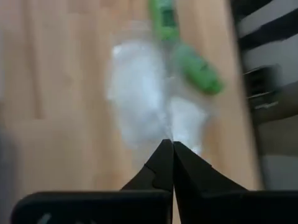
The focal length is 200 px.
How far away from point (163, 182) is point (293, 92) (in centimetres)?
105.2

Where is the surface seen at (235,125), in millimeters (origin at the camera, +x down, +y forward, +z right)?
(24, 343, 150)

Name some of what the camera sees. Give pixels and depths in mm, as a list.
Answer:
- packet (140, 93): 276 mm

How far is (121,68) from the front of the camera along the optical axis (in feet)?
0.87

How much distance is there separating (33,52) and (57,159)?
0.14 m

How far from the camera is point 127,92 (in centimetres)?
27.4

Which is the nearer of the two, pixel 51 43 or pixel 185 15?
pixel 51 43

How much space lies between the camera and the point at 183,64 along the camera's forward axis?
295mm

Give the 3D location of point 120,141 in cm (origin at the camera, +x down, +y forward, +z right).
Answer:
(4.0, 27.5, -3.8)

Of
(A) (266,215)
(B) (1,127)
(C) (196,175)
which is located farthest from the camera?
(B) (1,127)

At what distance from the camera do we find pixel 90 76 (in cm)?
27.1

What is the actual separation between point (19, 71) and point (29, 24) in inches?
2.44

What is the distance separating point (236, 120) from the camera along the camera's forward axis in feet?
1.13

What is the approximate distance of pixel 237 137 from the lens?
342 mm

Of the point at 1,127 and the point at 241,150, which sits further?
the point at 241,150

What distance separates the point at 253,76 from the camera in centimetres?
33.1

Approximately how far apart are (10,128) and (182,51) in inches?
9.56

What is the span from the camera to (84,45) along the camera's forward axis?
273 millimetres
